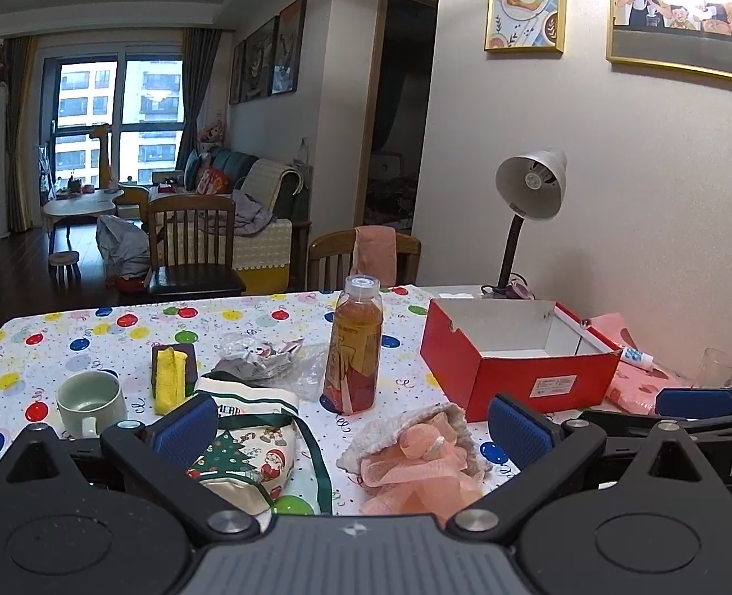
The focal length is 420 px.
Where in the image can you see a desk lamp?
(527,204)

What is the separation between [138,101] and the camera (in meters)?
4.08

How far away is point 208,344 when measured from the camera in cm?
69.8

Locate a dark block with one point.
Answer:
(191, 368)

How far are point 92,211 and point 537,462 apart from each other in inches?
142.38

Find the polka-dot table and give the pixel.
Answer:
[94, 327]

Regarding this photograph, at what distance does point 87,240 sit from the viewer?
11.317 feet

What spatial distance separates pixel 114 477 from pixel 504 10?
4.580 ft

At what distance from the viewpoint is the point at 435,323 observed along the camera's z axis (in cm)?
69.8

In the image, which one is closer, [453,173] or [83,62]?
[453,173]

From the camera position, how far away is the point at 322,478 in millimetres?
445

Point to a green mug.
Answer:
(89,406)

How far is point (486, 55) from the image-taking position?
1.15 meters

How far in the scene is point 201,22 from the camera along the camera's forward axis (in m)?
3.53

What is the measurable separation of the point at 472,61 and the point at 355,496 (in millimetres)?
1313

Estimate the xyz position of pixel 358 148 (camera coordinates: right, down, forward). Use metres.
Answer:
(-0.041, -0.903, 2.447)

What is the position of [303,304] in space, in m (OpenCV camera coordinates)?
(-0.135, 0.016, 0.908)

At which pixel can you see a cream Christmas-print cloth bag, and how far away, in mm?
(246, 443), 421 mm

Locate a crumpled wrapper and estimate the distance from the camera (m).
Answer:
(260, 353), 0.632 m

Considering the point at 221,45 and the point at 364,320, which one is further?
the point at 221,45

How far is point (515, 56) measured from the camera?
41.20 inches

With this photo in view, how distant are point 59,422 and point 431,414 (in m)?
0.48

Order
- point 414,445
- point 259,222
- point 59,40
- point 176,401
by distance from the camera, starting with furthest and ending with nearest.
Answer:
point 59,40 > point 259,222 > point 176,401 > point 414,445
